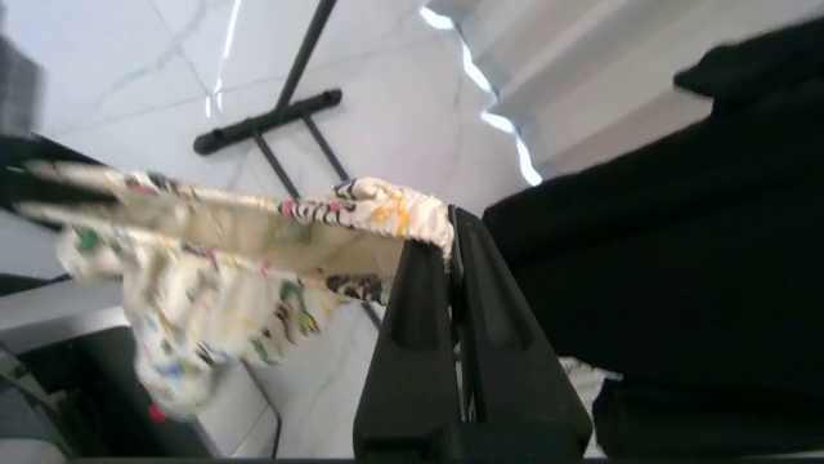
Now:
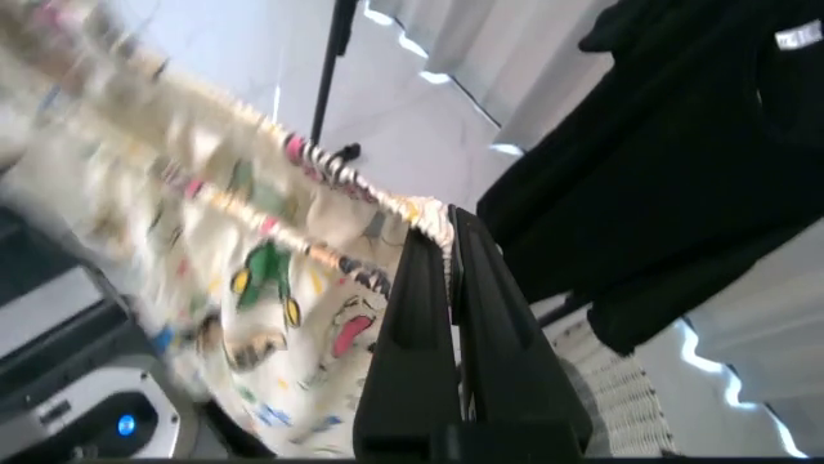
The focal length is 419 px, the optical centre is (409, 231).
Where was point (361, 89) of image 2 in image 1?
[349, 18]
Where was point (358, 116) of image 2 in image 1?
[342, 54]
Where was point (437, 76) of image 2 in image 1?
[439, 19]
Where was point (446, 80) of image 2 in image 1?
[449, 27]
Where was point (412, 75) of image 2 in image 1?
[411, 12]
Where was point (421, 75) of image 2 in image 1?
[421, 13]
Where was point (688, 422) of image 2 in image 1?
hidden
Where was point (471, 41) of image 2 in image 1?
out of view
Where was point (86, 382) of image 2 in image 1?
out of view
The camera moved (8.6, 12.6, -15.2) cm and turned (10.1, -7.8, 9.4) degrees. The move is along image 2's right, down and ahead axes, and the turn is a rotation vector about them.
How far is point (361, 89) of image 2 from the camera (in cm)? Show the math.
Match in image 1: (349, 18)
Lens distortion: small
Without the rotation = (349, 18) rotated by (-10.1, 7.8, -9.4) degrees = (383, 113)
Parallax in y = 113 - 89 = 24 px
Pixels from centre = 113 - 231 = -118 px
Depth = (focal length * move down - pixels from centre * move ahead) / parallax = (419 * 12.6 - (-118) * (-15.2)) / 24 = (5279.4 - 1793.6) / 24 = 3485.8 / 24 = 145.2 cm
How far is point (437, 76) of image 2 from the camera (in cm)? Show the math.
Match in image 1: (439, 19)
Lens distortion: small
Without the rotation = (439, 19) rotated by (-10.1, 7.8, -9.4) degrees = (465, 96)
Parallax in x = 465 - 437 = 28 px
Pixels from centre = 465 - 409 = 56 px
Depth = (focal length * move right - pixels from centre * move ahead) / parallax = (419 * 8.6 - 56 * (-15.2)) / 28 = (3603.4 - (-851.2)) / 28 = 4454.6 / 28 = 159.1 cm
